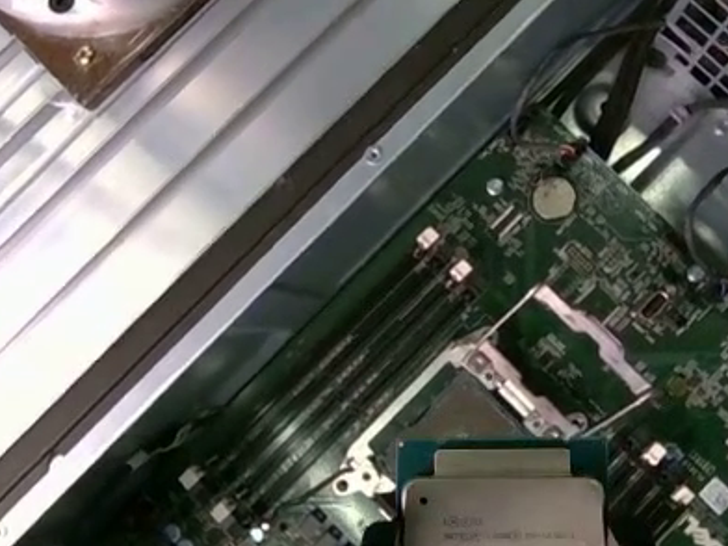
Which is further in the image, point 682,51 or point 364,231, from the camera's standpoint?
point 682,51

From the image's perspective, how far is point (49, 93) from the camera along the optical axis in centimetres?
40.8

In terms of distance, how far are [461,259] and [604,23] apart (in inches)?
5.07

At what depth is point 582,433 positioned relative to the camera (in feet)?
1.067

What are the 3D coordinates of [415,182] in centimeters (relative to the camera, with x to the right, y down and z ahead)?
(2.2, -3.8, 30.5)

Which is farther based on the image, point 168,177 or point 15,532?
point 168,177

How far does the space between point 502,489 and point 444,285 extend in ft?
0.608

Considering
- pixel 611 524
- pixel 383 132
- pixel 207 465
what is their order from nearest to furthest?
pixel 611 524, pixel 383 132, pixel 207 465

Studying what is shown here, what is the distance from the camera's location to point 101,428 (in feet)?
0.662

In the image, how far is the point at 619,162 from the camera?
34.5cm

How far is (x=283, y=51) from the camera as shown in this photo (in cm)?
38.8

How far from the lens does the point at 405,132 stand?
19.7 cm

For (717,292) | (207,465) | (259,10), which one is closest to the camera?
(717,292)

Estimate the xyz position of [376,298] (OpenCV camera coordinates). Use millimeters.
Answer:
(6, 11, 342)

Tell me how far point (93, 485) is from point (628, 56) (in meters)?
0.298

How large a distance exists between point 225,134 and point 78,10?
9.0cm

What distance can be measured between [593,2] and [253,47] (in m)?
0.182

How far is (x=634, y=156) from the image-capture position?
345 millimetres

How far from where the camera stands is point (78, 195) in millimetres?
402

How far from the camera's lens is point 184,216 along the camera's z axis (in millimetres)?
393

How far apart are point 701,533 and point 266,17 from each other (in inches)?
12.98

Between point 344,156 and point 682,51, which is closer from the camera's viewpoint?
point 344,156

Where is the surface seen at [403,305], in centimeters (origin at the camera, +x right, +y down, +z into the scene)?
(1.9, 1.5, 34.0)
